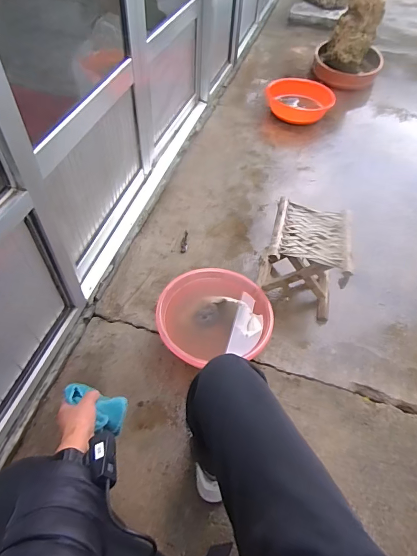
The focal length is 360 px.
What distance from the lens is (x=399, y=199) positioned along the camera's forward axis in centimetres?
151.8

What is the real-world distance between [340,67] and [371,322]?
61.32 inches

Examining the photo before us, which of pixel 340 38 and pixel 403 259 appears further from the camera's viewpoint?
pixel 340 38

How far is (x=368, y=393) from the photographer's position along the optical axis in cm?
100.1

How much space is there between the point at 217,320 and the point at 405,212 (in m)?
0.935

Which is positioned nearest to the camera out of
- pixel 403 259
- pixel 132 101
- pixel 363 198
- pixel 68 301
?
pixel 68 301

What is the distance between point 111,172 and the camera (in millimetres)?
1213

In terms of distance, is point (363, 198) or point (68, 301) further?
point (363, 198)

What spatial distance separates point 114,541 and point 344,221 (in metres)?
0.994

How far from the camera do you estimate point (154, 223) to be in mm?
1385

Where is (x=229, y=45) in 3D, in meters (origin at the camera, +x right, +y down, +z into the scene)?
(0.117, -1.297, 2.005)

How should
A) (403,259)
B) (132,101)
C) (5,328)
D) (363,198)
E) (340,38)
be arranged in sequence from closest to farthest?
(5,328) < (132,101) < (403,259) < (363,198) < (340,38)

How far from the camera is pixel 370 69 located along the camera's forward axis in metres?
2.106

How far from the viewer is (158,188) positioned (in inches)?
58.08

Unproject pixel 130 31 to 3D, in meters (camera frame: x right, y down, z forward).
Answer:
(-0.235, -0.738, 1.076)

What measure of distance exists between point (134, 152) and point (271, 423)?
1130mm

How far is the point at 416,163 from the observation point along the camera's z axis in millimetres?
1657

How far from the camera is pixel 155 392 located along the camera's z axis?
1028 mm

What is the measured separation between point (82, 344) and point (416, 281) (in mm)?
1147

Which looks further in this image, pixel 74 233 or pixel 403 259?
pixel 403 259

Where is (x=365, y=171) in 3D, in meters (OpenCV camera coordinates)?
(0.710, -0.480, 1.627)

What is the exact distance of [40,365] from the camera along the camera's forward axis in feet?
3.243

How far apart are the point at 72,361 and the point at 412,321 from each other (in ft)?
3.525
